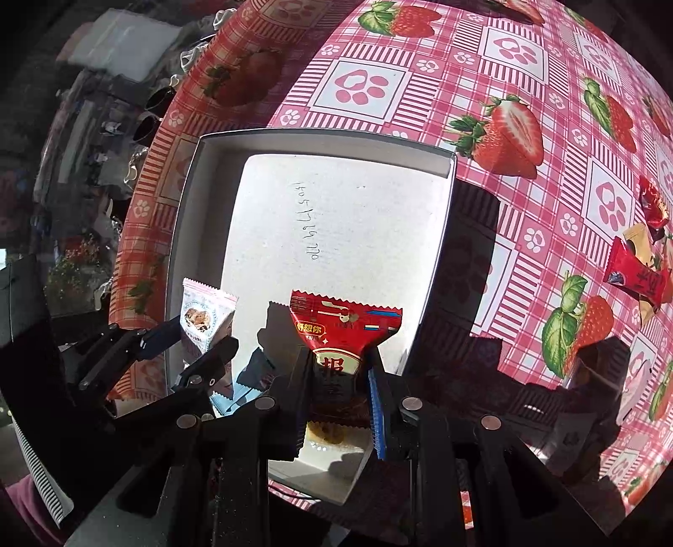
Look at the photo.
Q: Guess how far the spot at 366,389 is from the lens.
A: Approximately 96 mm.
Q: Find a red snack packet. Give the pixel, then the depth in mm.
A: 343,333, 104 mm
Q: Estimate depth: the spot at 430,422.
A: Somewhere near 63 mm.
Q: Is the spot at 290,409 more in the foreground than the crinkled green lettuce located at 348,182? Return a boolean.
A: I can't find the crinkled green lettuce in this picture.
